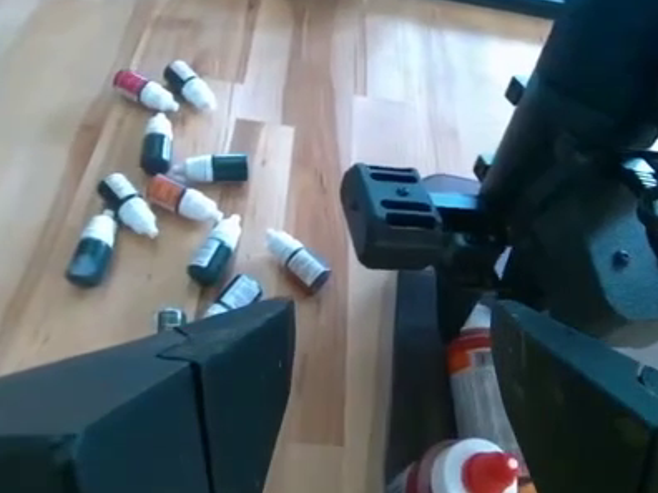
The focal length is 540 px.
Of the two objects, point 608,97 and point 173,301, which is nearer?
point 608,97

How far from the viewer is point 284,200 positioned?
0.365 meters

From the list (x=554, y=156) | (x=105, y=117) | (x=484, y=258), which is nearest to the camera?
(x=554, y=156)

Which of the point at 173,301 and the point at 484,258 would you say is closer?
the point at 484,258

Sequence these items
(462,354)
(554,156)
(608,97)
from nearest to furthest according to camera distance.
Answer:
(608,97)
(554,156)
(462,354)

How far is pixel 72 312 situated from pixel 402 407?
0.189 meters

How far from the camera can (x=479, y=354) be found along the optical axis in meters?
0.280

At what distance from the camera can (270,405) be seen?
86mm

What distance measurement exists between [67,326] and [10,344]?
1.08 inches

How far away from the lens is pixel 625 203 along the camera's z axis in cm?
20.1

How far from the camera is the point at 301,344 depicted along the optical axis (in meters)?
0.310

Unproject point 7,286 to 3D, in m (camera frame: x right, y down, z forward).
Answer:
(-0.177, 0.022, 0.302)

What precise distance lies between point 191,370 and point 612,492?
0.054 metres

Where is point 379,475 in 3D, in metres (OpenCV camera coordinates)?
(0.026, 0.117, 0.277)

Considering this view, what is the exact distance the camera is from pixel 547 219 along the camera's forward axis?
21.2 cm

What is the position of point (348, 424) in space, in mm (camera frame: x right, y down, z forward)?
(11, 94, 289)

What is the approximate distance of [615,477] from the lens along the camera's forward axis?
0.214 ft

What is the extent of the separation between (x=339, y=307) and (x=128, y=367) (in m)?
0.265

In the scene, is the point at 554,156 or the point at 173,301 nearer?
the point at 554,156

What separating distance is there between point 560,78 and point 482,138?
245 millimetres

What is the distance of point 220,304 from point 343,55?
26.9 cm

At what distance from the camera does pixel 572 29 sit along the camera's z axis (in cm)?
18.3

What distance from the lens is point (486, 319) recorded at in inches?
11.26
